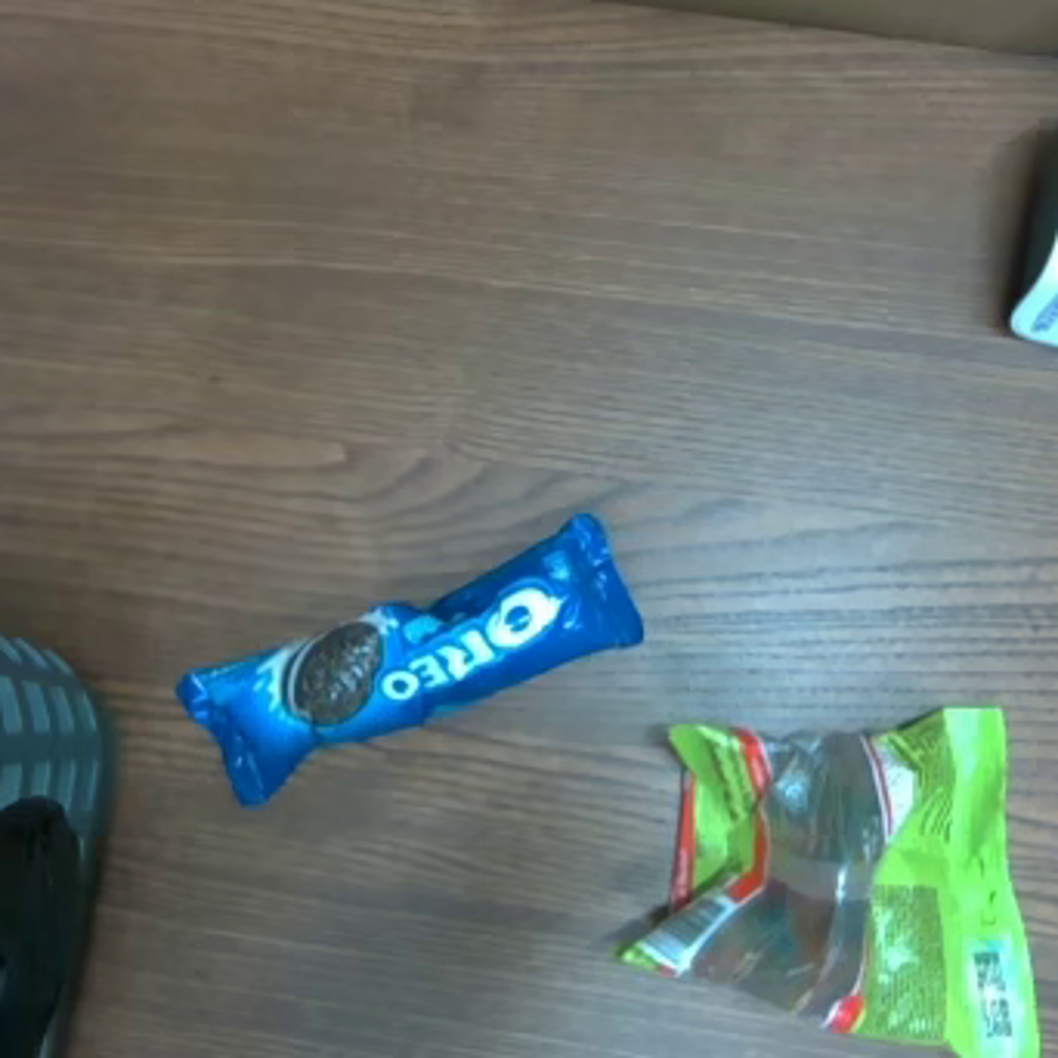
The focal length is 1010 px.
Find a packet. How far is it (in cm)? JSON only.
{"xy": [842, 914], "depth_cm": 38.6}
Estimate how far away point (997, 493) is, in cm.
47.1
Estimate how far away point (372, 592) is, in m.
0.460
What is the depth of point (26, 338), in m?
0.482
